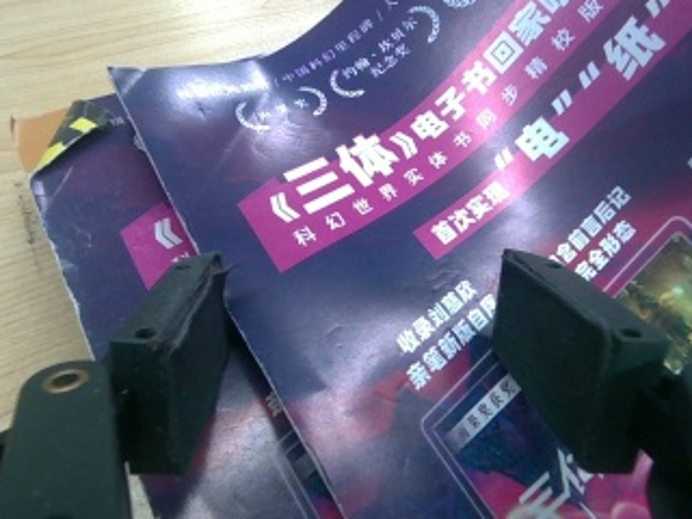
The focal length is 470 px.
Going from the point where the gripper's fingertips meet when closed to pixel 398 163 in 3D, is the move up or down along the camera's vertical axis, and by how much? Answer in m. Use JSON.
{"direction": "up", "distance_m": 0.034}

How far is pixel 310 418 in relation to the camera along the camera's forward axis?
0.083m

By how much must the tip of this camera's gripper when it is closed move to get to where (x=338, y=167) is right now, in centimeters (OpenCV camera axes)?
(-0.3, -3.2, 1.1)

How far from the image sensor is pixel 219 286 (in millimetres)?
90

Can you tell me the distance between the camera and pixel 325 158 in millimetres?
127

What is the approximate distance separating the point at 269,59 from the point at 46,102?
0.316 ft

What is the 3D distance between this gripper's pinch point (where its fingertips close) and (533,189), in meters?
0.054

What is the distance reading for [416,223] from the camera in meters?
0.112

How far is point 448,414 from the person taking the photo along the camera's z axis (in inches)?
3.52

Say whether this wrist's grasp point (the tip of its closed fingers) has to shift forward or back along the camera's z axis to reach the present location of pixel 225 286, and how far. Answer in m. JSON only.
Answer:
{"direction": "back", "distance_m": 0.021}

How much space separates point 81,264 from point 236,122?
0.058 meters

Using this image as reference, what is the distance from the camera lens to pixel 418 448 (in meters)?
0.086

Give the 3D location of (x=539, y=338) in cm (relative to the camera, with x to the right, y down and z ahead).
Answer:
(3.3, 1.4, 8.3)

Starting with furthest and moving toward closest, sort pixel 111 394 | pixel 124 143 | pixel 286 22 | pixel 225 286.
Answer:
pixel 286 22 → pixel 124 143 → pixel 225 286 → pixel 111 394

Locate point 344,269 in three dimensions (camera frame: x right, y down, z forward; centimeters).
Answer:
(0.0, 0.2, 9.9)

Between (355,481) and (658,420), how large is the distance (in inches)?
1.76

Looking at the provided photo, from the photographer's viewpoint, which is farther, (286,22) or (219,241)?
(286,22)

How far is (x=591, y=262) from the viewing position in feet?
0.356

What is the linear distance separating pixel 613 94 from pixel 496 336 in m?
0.079

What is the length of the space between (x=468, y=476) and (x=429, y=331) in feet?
0.087

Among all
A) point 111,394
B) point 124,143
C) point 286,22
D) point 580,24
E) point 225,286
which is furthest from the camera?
point 286,22

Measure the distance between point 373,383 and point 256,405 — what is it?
0.072 feet

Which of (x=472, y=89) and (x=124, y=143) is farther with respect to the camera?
(x=472, y=89)

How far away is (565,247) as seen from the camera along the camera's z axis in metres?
0.112

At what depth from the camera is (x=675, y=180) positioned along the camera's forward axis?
115mm

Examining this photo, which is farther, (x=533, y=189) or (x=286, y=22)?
(x=286, y=22)

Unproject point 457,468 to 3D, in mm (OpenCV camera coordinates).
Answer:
(19, 37, 84)
